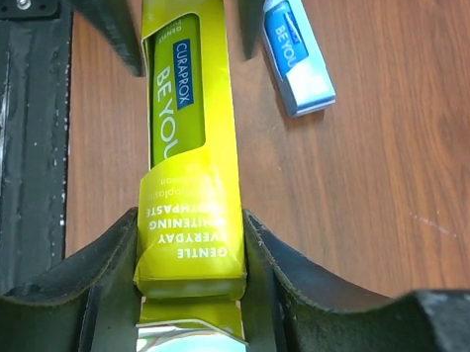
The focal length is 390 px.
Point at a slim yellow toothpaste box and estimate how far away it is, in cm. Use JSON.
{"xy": [190, 207], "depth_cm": 12.0}
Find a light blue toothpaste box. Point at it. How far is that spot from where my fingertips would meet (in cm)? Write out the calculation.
Where the fingertips would meet: at (191, 215), depth ≈ 14.9 cm
Light blue toothpaste box: at (296, 57), depth ≈ 35.3 cm
Forward = object depth - fingertip depth = 35.3 - 14.9 = 20.4 cm
Right of the fingertips ≈ 9.4 cm
Down from the fingertips ≈ -11.8 cm
Distance = √(forward² + right² + down²) = √(20.4² + 9.4² + (-11.8)²) = 25.4 cm
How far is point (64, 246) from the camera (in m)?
0.360
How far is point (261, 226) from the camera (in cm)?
11.9
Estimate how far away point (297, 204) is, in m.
0.359
